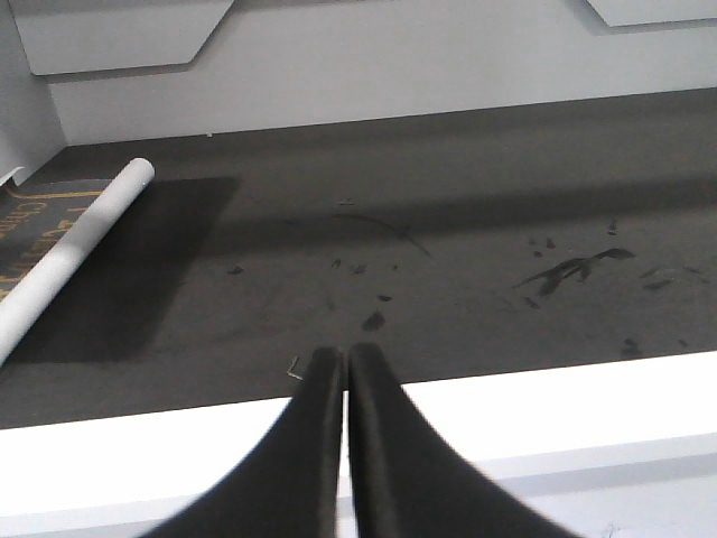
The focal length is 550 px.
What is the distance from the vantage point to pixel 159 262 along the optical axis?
56.7 centimetres

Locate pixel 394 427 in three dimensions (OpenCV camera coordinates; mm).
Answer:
(7, 27, 82)

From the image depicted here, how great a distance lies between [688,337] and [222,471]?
34.3cm

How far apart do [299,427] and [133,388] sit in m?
0.361

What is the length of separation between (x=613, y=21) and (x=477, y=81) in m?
0.231

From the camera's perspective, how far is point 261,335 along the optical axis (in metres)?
0.446

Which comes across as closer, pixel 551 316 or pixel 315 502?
pixel 315 502

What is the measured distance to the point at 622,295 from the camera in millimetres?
460

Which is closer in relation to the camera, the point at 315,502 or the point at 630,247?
the point at 315,502

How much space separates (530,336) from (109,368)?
0.325 metres

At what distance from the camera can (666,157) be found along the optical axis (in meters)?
0.720

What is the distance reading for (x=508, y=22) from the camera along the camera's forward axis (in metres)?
0.907

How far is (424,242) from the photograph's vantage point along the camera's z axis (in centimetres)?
56.6

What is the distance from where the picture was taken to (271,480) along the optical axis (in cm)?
6.9

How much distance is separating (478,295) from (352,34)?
59.2cm

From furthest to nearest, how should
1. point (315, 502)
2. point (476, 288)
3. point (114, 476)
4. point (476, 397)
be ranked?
point (476, 288) → point (476, 397) → point (114, 476) → point (315, 502)

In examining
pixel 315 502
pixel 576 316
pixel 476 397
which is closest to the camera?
pixel 315 502

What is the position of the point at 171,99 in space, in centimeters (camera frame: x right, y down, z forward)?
(-29.5, -25.5, 93.7)

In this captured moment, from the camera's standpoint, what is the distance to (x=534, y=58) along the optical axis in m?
0.941

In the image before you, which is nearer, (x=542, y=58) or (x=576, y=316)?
(x=576, y=316)

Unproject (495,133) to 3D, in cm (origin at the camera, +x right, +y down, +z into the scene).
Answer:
(23.7, -18.0, 86.2)

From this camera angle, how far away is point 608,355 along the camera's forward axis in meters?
0.399

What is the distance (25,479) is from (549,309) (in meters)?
0.385
